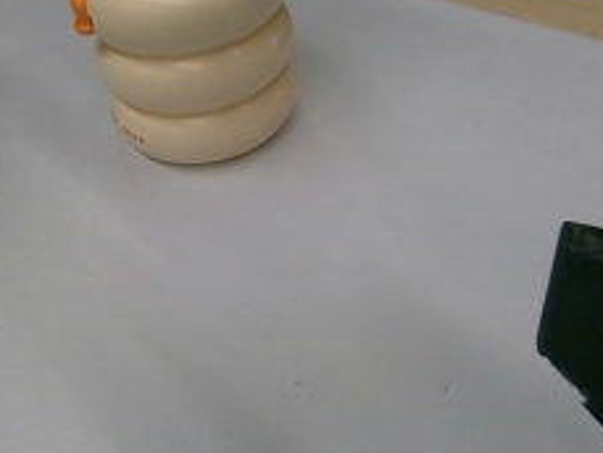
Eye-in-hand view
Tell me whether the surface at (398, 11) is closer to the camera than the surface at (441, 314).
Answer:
Nope
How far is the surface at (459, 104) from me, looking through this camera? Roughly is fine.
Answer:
About 13 inches
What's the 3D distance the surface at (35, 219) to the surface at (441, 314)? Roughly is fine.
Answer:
About 8 inches
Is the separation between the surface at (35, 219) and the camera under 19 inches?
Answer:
Yep
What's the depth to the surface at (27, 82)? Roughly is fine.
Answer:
About 14 inches
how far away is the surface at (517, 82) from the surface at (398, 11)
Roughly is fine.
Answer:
About 4 inches
